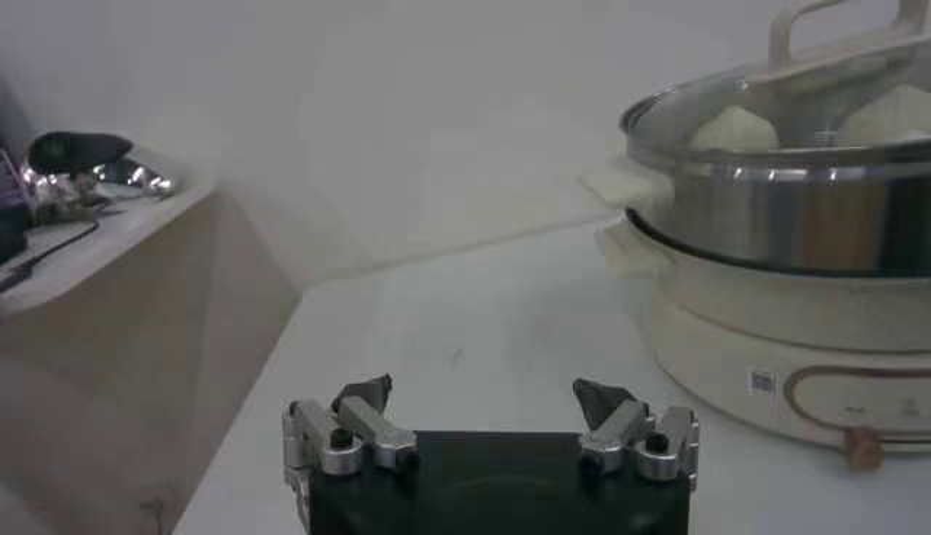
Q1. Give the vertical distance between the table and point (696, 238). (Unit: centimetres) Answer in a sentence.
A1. It's 15.9 centimeters up.

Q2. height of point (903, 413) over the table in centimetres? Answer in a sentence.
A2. It's 4.8 centimeters up.

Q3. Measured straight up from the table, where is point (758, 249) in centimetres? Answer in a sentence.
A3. It's 16.2 centimeters up.

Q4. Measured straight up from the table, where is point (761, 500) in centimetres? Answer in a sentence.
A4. It's 0.0 centimeters up.

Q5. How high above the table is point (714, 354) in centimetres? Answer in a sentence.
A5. It's 6.4 centimeters up.

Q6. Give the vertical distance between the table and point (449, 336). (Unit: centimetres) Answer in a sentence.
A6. Its height is 0.0 centimeters.

